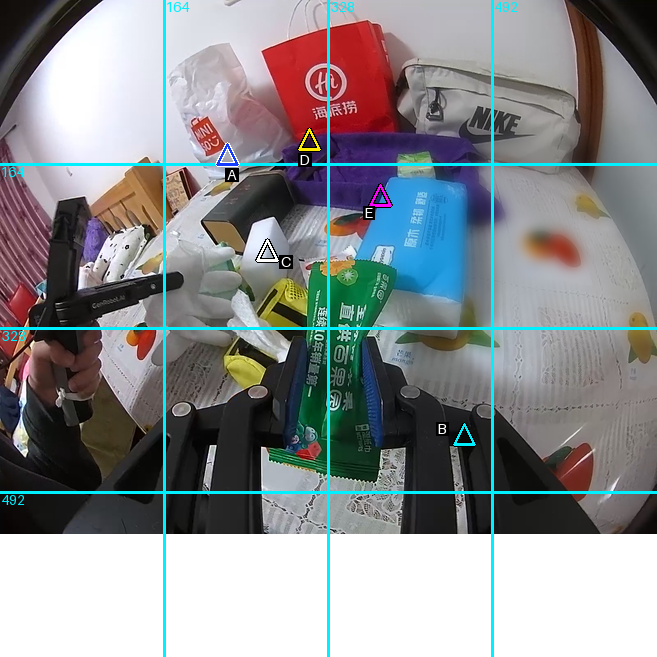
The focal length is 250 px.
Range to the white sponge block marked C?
About 0.243m.
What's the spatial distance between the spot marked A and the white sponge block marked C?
Around 0.392m, point to point.
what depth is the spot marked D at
It's about 0.484m away.
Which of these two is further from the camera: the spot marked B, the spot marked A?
The spot marked A is the more distant one.
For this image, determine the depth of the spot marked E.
The spot marked E sits about 0.300m away.
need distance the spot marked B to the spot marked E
Somewhere around 0.284m.
